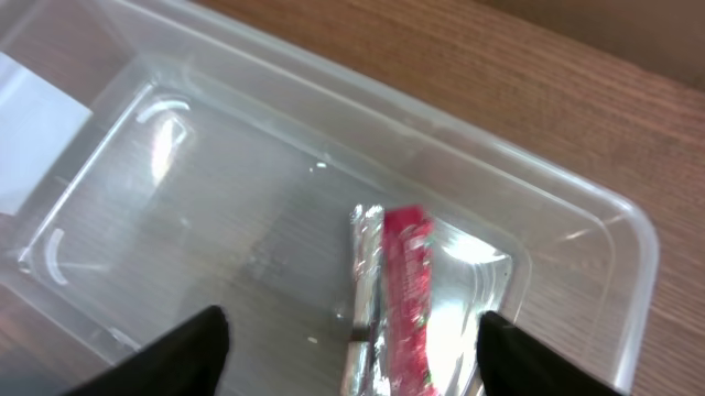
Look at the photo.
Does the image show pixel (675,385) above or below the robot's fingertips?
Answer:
Pixel (675,385) appears below the robot's fingertips in the image.
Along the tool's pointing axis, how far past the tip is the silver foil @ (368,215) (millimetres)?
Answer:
Roughly 112 millimetres.
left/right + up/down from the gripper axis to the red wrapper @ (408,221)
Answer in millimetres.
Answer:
The gripper should go 31 millimetres to the right and 26 millimetres down.
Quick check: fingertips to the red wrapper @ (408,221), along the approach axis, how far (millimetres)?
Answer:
Roughly 101 millimetres ahead of the tips.
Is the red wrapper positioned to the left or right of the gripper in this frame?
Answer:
Hmm, right.
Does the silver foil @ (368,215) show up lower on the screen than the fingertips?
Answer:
No.
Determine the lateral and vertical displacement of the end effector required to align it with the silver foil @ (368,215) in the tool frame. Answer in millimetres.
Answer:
Aligning the claw with the silver foil @ (368,215) in the tool frame takes 9 millimetres to the right and 28 millimetres down.
